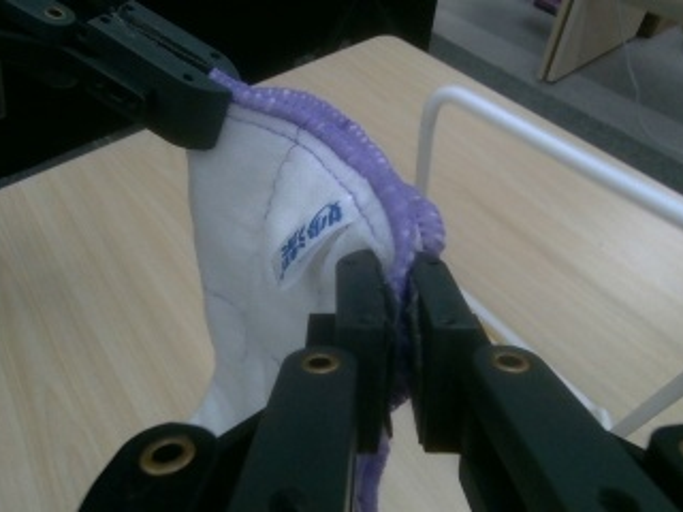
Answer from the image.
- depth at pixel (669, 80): 166.3 centimetres
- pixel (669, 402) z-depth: 20.6 centimetres
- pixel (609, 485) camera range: 4.5 centimetres
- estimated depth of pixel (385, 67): 58.2 centimetres
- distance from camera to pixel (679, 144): 143.8 centimetres
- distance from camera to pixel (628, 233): 40.4 centimetres
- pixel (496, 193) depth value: 43.9 centimetres
